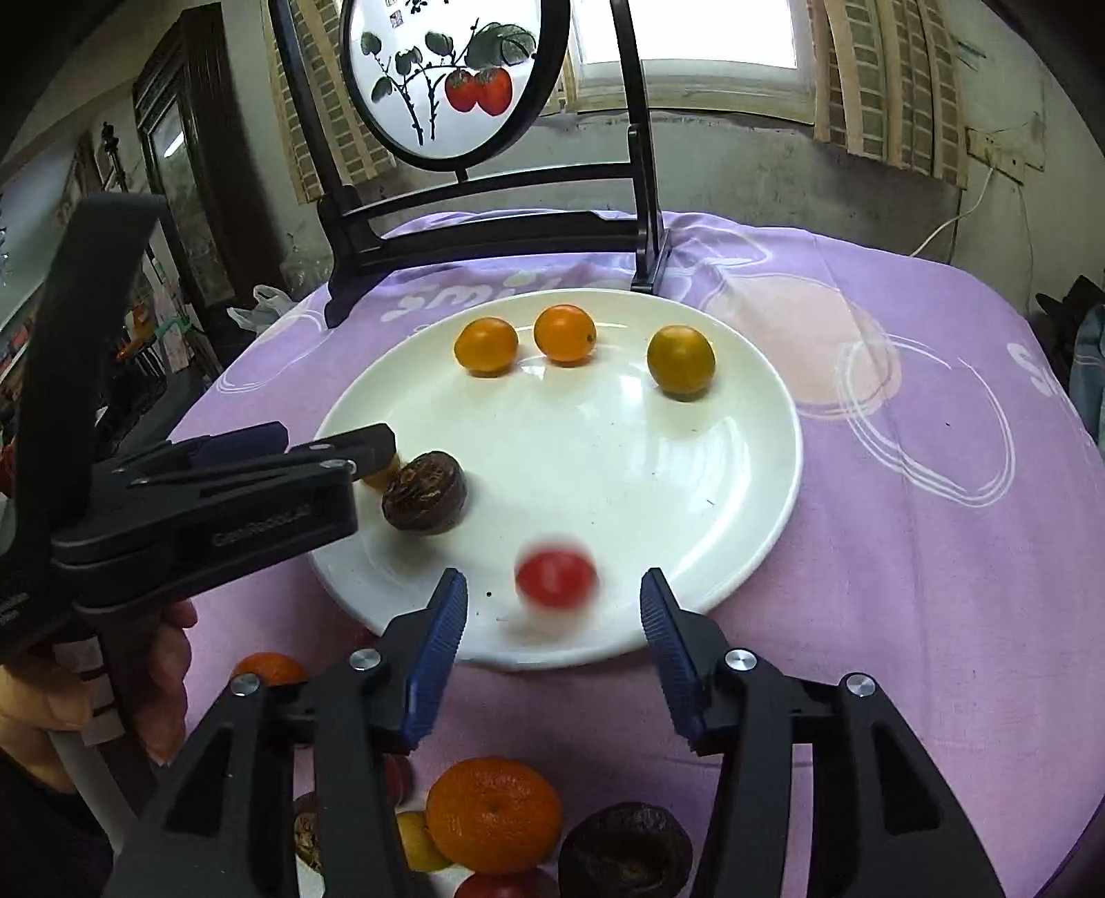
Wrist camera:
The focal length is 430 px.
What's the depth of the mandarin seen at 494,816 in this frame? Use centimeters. About 9.6 centimeters
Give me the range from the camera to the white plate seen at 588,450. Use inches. About 8.7 inches
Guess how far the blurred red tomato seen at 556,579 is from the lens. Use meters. About 0.155 meters
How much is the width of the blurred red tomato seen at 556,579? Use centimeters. About 3.2 centimeters
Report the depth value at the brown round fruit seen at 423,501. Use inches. About 7.3 inches
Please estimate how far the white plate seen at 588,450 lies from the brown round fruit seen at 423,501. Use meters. About 0.088 meters
